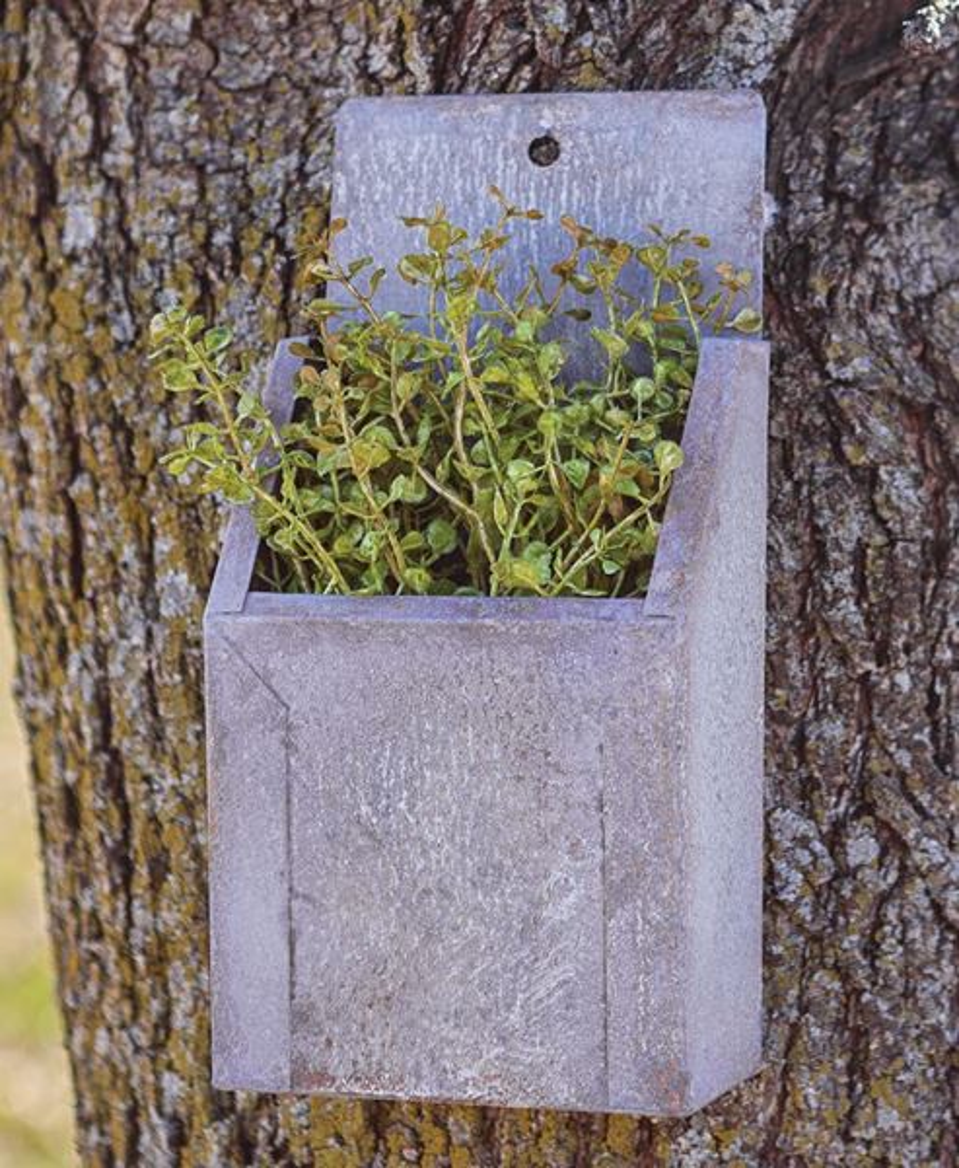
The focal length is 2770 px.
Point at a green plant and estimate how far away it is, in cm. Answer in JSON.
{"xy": [461, 417], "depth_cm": 79.5}
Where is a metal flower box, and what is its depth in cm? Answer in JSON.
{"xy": [510, 732], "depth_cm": 77.0}
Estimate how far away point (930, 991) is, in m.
0.86
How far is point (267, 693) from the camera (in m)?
0.78
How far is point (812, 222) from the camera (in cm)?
85.0
